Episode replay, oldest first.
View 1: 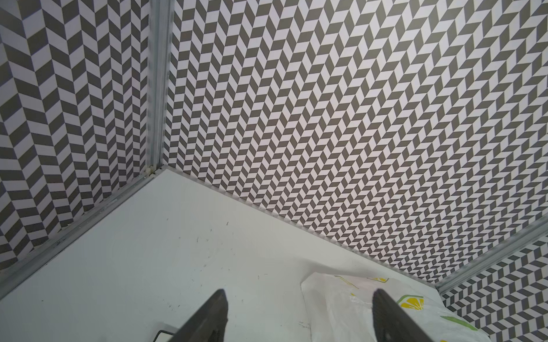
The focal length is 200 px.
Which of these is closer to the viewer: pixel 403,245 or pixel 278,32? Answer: pixel 278,32
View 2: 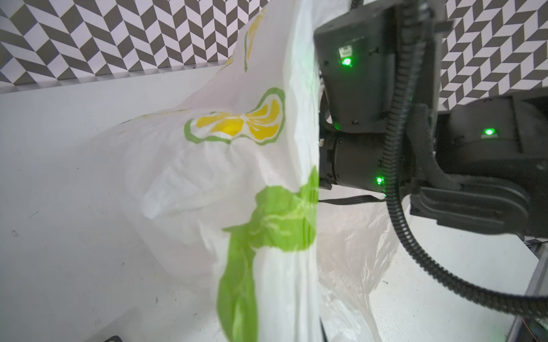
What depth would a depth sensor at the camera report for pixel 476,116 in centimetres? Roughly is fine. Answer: 12
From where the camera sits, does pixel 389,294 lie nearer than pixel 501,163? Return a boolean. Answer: False
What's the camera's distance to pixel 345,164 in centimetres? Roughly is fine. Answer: 16
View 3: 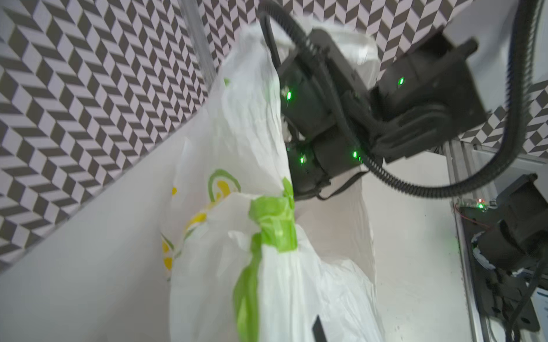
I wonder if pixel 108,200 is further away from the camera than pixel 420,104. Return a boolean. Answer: True
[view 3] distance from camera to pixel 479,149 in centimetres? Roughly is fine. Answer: 45
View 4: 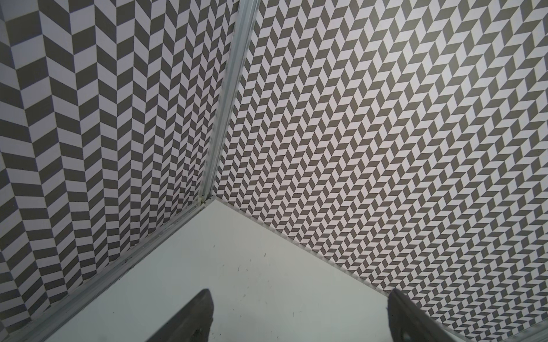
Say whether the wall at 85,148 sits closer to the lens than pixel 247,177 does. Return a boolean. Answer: True
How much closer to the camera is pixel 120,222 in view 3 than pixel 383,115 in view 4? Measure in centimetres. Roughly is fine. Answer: 7
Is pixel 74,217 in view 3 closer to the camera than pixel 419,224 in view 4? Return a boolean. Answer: True
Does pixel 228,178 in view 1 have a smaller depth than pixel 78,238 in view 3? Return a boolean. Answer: False
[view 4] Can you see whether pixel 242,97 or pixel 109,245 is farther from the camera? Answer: pixel 242,97
